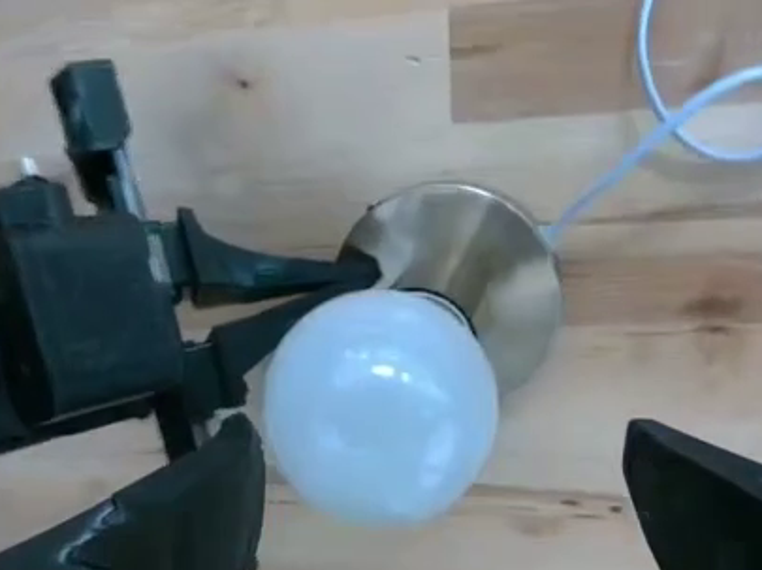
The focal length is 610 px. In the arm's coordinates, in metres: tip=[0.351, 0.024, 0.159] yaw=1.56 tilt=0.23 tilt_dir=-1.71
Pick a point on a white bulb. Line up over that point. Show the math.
White bulb: pixel (379, 379)
Going straight down, the gripper lands at: (471, 373)
Offset right in the picture ≈ -0.020 m
Offset up in the picture ≈ 0.001 m
Picture right, in the arm's axes = (cos(yaw), sin(yaw)) = (cos(1.56), sin(1.56)) = (0.011, 1.000)
Picture up, in the arm's axes = (-sin(yaw), cos(yaw)) = (-1.000, 0.011)
Move = offset right * picture right + offset up * picture up = -0.020 * (0.011, 1.000) + 0.001 * (-1.000, 0.011) = (-0.001, -0.020) m
New position = tip + move = (0.351, 0.024) + (-0.001, -0.020) = (0.350, 0.004) m
Length of the move = sqrt((-0.001)^2 + (-0.020)^2) = 0.02002 m
Lined up already (within 0.02 m)? 0.02002 >= 0.02, so no
